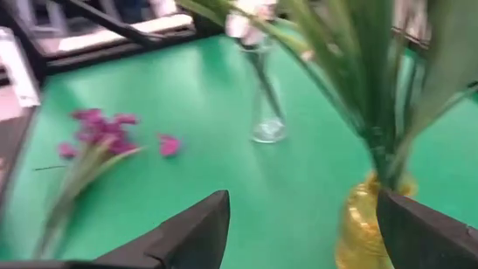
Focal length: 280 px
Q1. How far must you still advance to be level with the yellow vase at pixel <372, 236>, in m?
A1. 0.090

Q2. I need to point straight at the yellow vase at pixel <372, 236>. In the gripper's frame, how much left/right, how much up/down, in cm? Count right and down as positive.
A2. (+6.3, +8.2)

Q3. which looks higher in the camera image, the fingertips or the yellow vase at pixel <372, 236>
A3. the fingertips

